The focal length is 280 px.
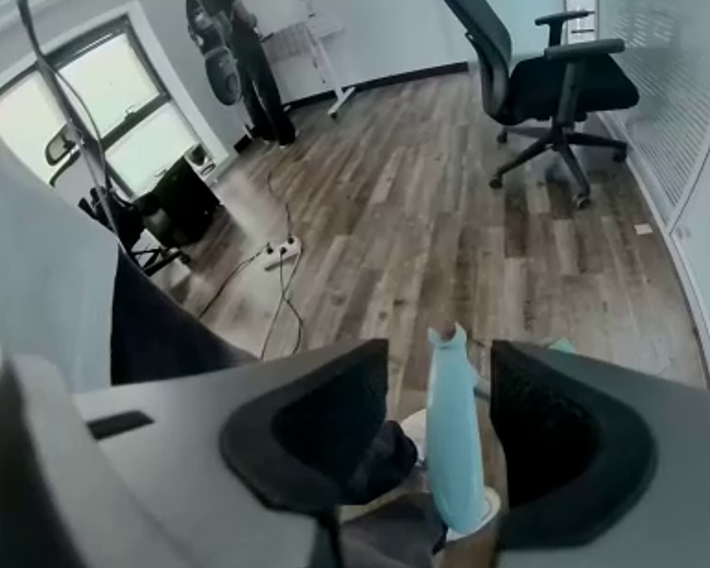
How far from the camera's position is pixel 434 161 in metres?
1.43

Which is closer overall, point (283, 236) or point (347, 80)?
point (283, 236)

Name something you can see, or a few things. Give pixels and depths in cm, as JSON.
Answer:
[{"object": "person", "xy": [236, 43], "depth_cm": 180.7}]

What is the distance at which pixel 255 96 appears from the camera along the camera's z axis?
7.551ft

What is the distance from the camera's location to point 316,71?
2561mm

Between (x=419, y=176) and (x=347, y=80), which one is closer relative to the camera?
(x=419, y=176)

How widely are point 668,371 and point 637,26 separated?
1.31m

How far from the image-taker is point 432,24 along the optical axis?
1730mm

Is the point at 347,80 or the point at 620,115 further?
the point at 347,80

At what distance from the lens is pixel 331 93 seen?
2782 millimetres

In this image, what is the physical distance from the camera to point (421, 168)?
1.43m

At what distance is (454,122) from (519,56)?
1.21 meters

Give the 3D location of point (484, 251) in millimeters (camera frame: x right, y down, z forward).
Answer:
(492, -110, 987)

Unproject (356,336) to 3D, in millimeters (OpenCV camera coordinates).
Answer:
(4, 194, 1068)

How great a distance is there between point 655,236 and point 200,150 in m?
3.61

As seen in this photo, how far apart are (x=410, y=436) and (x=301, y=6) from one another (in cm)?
341.7

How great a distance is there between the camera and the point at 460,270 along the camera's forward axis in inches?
39.39

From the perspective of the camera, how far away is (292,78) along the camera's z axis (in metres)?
2.75
